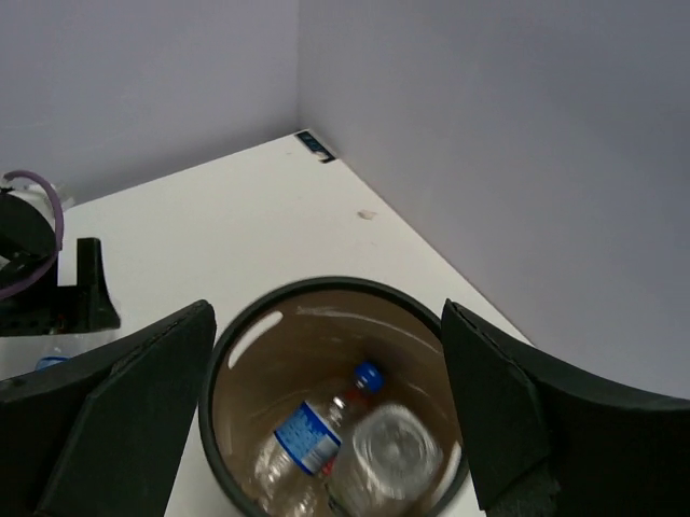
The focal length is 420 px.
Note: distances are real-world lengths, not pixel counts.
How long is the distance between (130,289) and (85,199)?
0.252m

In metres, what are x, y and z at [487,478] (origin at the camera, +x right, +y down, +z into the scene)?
(0.034, 0.052, 0.101)

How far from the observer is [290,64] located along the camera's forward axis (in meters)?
0.804

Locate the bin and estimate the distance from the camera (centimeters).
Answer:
(323, 287), 35.2 centimeters

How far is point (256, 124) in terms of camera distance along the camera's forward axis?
2.799 ft

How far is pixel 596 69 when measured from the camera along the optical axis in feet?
1.330

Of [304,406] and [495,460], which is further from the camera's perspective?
[304,406]

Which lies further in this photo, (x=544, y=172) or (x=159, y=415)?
(x=544, y=172)

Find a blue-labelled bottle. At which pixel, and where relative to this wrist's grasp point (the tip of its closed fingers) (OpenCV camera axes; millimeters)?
(313, 436), offset (-23, 138, 228)

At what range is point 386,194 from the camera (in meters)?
0.764

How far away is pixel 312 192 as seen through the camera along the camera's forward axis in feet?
2.536

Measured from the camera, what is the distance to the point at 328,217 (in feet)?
2.421

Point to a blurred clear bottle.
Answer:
[390,465]

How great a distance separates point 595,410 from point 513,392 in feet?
0.092

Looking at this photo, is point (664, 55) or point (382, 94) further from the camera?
point (382, 94)

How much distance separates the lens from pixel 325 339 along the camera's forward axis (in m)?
0.382

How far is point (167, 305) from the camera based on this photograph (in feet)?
1.966

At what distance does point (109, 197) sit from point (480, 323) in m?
0.757

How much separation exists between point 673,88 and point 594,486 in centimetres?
43.5

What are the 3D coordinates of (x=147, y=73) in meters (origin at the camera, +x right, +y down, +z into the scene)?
(-0.314, -0.303, 0.662)
